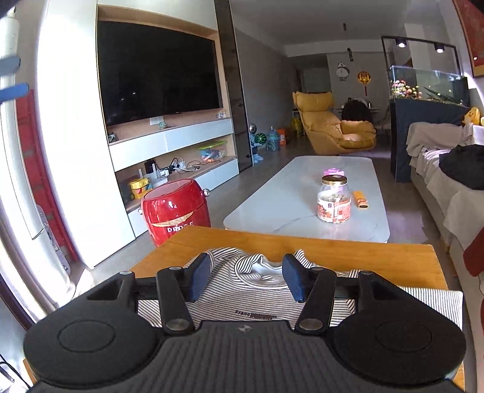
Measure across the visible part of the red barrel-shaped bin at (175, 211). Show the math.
Real size: about 25.5 cm
Edge pixels: (144, 221), (206, 198)
Size in the image = sqrt((206 - 144)^2 + (221 - 198)^2) = 66 px
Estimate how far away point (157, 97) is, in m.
1.817
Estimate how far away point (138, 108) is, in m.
1.655
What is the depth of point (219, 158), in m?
2.801
